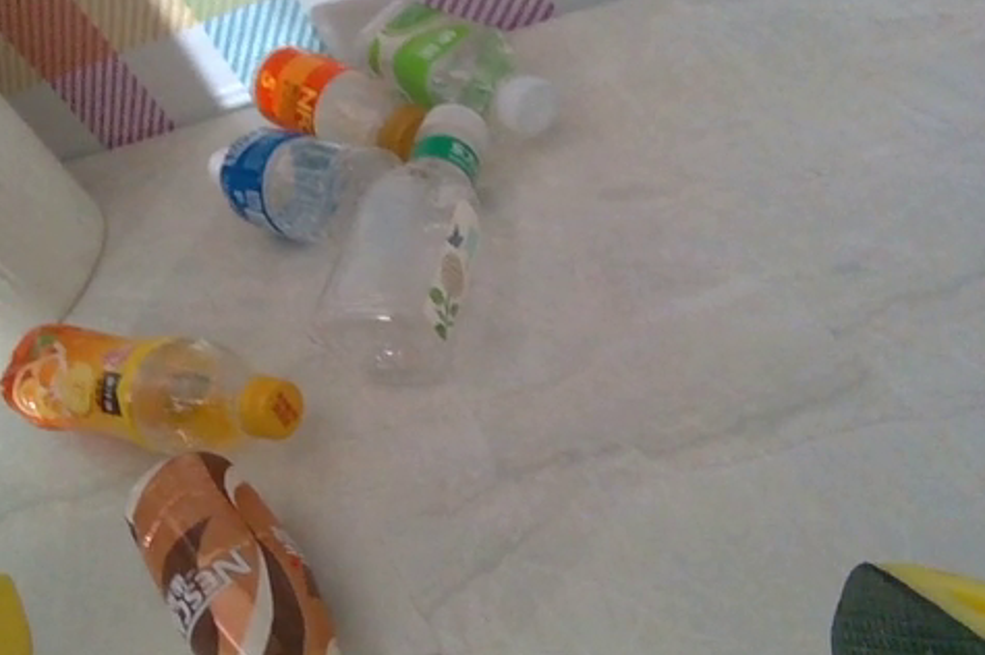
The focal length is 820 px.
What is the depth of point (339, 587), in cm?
36.1
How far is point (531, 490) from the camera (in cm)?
34.8
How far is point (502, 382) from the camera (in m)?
0.391
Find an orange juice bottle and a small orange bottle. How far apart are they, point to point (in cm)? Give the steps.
Orange juice bottle: at (166, 394), depth ≈ 41.7 cm
Small orange bottle: at (310, 94), depth ≈ 52.8 cm
Difference in the image plane ≈ 19.2 cm
Depth difference = 52.8 - 41.7 = 11.1 cm
Distance = √(difference in the image plane² + depth difference²) = √(19.2² + 11.1²) = 22.2 cm
